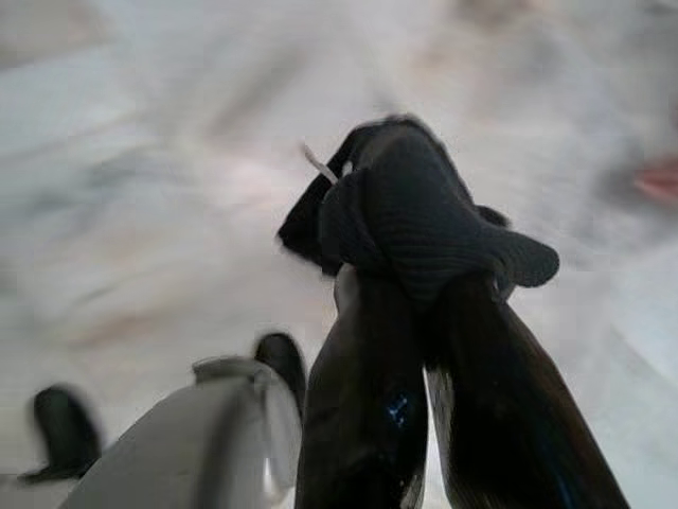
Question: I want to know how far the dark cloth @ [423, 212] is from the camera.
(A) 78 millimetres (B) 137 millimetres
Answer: (A) 78 millimetres

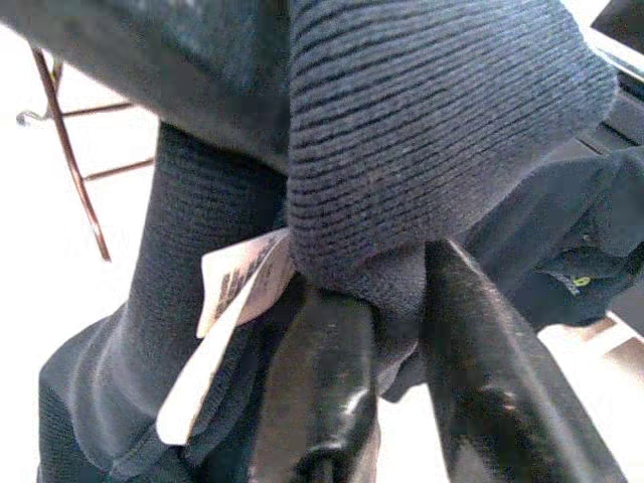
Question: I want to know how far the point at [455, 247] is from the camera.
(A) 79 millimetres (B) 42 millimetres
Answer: (A) 79 millimetres

